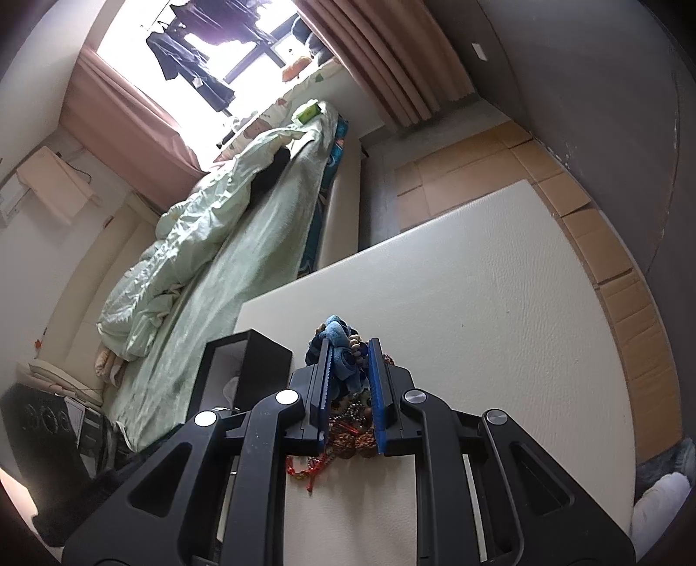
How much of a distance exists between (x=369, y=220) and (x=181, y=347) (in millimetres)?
904

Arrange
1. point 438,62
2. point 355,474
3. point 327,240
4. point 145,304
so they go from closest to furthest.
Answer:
point 355,474, point 327,240, point 145,304, point 438,62

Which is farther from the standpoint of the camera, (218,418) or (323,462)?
(323,462)

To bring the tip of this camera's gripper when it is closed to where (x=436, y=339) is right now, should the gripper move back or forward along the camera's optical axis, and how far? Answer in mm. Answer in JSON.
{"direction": "forward", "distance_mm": 66}

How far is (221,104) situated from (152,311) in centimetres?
183.4

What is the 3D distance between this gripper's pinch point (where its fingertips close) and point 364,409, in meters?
0.092

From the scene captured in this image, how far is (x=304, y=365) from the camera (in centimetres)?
26.6

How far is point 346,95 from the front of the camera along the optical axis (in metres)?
1.360

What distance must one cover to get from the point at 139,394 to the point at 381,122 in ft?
6.069

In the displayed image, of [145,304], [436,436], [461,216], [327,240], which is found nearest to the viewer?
[436,436]

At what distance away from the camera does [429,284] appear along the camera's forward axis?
22.8 cm

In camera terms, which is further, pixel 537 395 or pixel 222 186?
pixel 222 186

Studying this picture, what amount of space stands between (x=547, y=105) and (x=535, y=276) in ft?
2.695

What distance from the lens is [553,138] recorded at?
620 millimetres

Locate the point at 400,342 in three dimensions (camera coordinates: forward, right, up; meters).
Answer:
(0.214, 0.043, -0.053)

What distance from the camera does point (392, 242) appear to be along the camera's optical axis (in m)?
0.289

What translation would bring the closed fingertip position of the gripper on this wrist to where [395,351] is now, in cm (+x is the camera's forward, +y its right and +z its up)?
(8.4, 3.7, -2.3)

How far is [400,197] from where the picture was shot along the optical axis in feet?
3.681

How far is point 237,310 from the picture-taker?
445 millimetres

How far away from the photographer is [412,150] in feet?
4.279

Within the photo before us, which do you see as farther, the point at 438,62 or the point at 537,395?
the point at 438,62

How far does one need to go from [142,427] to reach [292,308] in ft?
1.923

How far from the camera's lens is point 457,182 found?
3.124ft

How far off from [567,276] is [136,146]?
98.31 inches

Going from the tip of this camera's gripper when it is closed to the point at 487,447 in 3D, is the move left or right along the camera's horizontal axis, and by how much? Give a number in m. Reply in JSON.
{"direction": "right", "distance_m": 0.035}

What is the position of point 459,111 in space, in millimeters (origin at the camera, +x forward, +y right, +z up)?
(1262, 654, 989)

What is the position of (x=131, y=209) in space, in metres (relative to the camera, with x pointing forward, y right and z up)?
(1.896, -2.111, 0.676)
